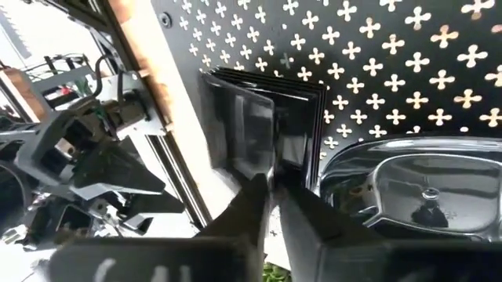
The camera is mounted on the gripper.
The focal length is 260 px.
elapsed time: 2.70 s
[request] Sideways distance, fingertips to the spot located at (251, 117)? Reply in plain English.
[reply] For the spot located at (251, 117): 0.4 in left.
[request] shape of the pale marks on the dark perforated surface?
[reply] Small crosses, like plus signs
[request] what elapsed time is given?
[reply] The elapsed time given is 2.70 s.
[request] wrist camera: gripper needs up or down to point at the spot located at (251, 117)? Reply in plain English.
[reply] The answer is up.
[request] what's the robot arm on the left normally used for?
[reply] It's normally used to move and handle objects automatically.
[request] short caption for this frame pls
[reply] Gripper reaching toward glossy black items
